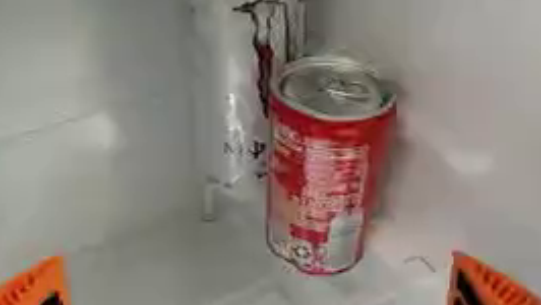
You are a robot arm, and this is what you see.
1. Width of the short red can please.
The short red can is roughly 5.4 centimetres across.
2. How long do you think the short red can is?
Physically, the short red can is about 11.0 centimetres in length.
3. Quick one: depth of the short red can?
The scene depth at the short red can is 21.1 centimetres.
